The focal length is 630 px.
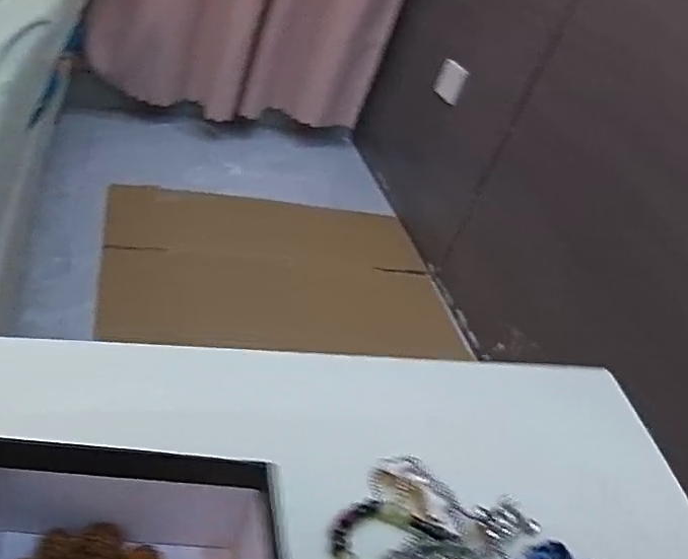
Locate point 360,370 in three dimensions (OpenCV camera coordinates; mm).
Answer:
(9, 50, 342)

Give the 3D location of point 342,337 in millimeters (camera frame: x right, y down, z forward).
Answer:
(-3, 99, 1069)

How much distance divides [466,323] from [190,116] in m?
0.972

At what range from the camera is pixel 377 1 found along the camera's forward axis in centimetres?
149.4

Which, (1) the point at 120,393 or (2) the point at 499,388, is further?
(2) the point at 499,388

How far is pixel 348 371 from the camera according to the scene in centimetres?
34.0

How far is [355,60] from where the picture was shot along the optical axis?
1584 millimetres

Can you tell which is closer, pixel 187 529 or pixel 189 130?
pixel 187 529

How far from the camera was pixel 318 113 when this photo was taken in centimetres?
164.6

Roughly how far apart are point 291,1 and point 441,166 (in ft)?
1.838

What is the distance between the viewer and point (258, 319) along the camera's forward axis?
1041mm

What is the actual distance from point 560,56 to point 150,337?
0.826 meters

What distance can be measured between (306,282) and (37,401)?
3.001ft

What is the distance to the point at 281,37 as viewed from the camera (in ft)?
4.864

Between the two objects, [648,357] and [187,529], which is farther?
[648,357]

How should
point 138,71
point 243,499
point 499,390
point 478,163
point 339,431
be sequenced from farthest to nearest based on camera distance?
point 138,71 → point 478,163 → point 499,390 → point 339,431 → point 243,499

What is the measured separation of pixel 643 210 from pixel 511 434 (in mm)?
605

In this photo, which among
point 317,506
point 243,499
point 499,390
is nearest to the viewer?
point 243,499

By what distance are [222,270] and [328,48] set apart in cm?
71.9

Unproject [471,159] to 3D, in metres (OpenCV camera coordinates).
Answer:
(0.251, -0.247, 1.230)

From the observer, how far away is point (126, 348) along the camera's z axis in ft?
0.990

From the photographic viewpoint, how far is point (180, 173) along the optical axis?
1.374 meters

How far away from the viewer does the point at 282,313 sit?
1.073 meters
